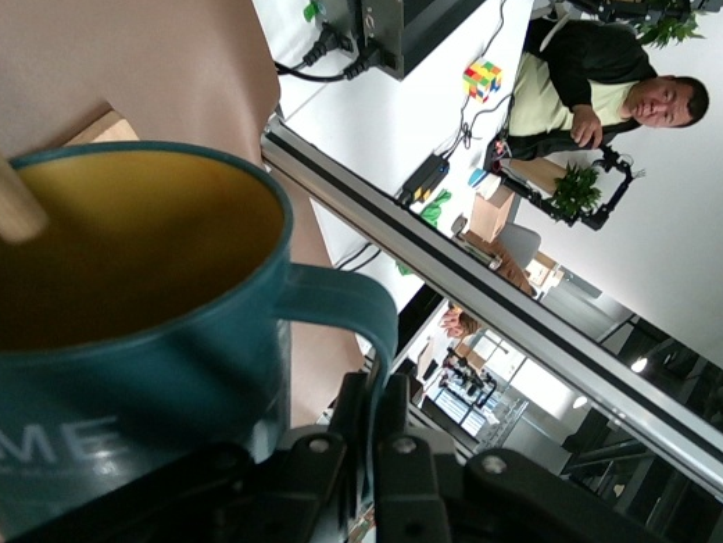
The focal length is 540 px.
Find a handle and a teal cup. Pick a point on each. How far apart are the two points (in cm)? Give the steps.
Handle: pixel (322, 296), depth ≈ 12.1 cm
Teal cup: pixel (106, 363), depth ≈ 9.0 cm
Offset in the image plane ≈ 3.2 cm
Depth offset = 12.1 - 9.0 = 3.1 cm
Total distance = sqrt(offset in the image plane^2 + depth offset^2) = sqrt(3.2^2 + 3.1^2) = 4.5 cm
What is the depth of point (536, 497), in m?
0.10
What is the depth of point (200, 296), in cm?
16.2
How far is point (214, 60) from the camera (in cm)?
50.1
